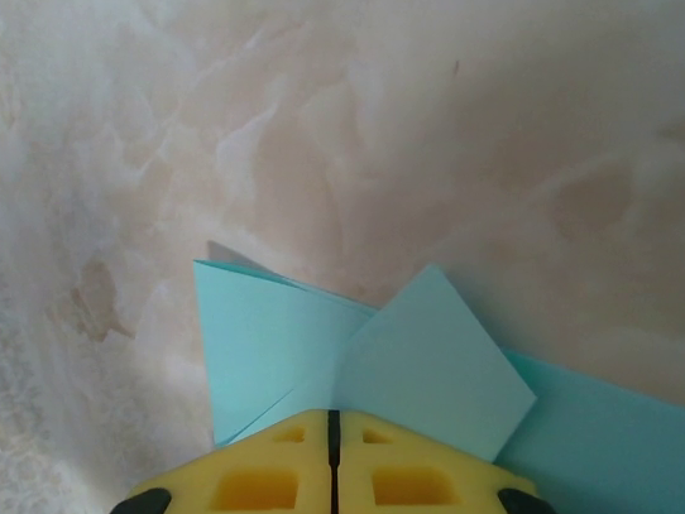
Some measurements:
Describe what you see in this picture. Yellow gripper fingers are over folded light-teal paper lying on a glossy beige marbled surface.
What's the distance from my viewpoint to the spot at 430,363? About 3.0 in.
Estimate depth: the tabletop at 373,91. About 2.9 in.
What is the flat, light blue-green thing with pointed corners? It looks like folded paper.
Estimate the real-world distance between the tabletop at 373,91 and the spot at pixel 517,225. About 1.1 in.
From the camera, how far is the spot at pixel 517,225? About 2.5 in.
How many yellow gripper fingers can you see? I can see two yellow gripper fingers.
